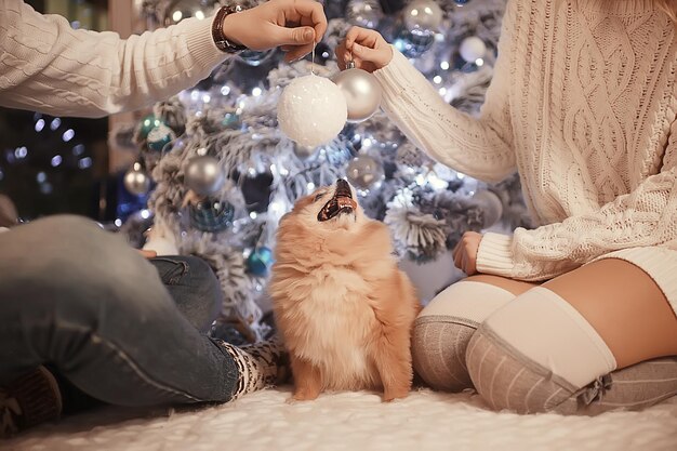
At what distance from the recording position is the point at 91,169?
219cm

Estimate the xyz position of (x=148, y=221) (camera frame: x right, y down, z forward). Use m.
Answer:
(-0.49, -0.01, 1.63)

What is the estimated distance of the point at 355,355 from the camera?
1.01 metres

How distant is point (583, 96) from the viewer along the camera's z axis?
1.12 m

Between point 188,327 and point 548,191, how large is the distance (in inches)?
26.7

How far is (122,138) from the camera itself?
1.59m

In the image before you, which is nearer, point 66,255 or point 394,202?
point 66,255

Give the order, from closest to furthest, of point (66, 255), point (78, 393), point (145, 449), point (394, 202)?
point (66, 255)
point (145, 449)
point (78, 393)
point (394, 202)

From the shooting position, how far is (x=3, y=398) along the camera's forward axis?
0.85 m

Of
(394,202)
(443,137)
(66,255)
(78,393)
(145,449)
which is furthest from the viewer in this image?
(394,202)

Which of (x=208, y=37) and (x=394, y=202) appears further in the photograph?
(x=394, y=202)

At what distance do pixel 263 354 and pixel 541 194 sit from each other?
57 centimetres

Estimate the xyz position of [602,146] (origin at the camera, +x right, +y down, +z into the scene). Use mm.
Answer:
(456, -136, 1103)

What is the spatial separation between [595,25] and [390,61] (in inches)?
14.2

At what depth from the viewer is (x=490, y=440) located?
0.76 m

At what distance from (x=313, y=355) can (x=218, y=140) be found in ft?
2.25

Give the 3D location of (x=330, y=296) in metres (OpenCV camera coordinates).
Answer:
(-0.01, 0.11, 1.00)

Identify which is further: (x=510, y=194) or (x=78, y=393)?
(x=510, y=194)

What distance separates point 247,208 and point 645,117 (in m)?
0.92

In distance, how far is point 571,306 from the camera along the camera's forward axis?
0.86 meters

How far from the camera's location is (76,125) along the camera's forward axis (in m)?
2.20

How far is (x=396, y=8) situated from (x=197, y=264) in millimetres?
813

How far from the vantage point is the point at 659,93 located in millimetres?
1022
